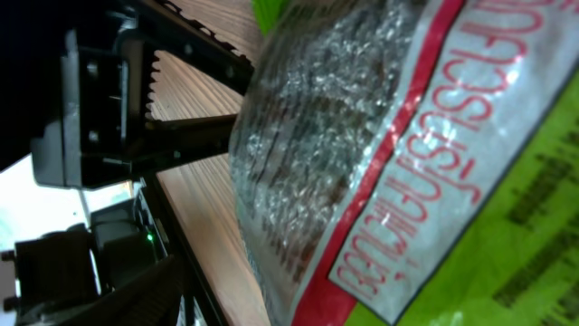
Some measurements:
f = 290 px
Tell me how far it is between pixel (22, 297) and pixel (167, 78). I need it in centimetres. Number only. 23.9
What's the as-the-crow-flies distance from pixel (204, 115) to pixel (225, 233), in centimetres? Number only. 9.6
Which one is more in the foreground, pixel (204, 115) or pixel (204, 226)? pixel (204, 115)
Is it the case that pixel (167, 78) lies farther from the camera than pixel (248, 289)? yes
